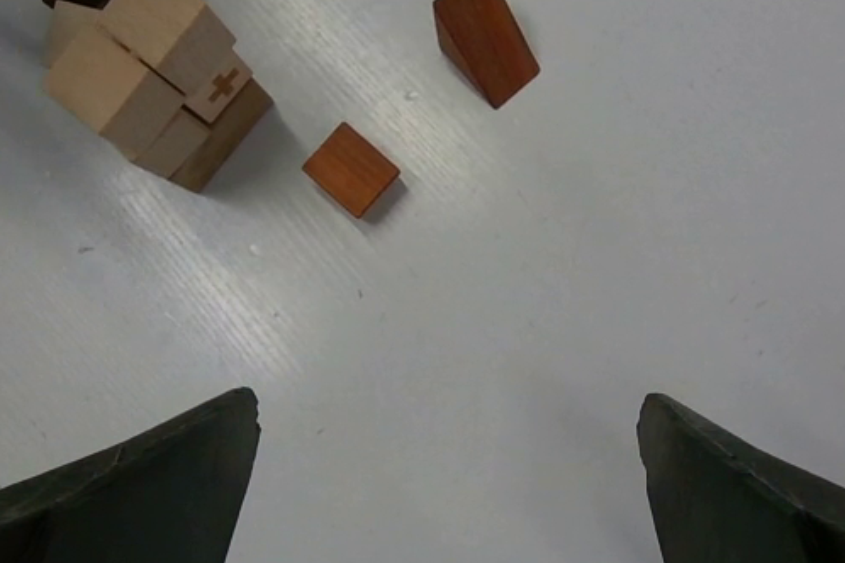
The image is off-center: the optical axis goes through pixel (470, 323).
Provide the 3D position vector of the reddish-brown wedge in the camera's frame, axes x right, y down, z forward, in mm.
[6, -129, 297]
